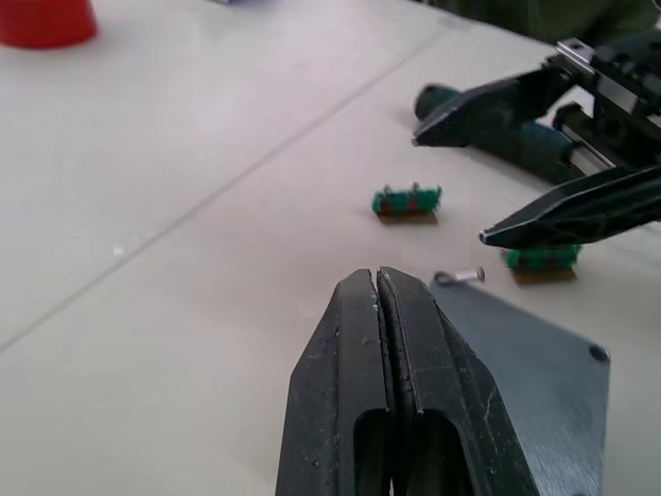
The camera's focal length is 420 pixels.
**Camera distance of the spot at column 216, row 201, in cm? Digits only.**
27.9

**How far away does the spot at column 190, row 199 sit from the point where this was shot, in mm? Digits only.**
278

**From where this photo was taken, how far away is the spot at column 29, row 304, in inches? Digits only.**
8.2

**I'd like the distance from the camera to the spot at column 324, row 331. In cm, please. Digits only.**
7.3

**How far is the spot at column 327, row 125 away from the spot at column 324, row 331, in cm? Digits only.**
31.2

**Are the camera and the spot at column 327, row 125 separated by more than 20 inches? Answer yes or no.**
No

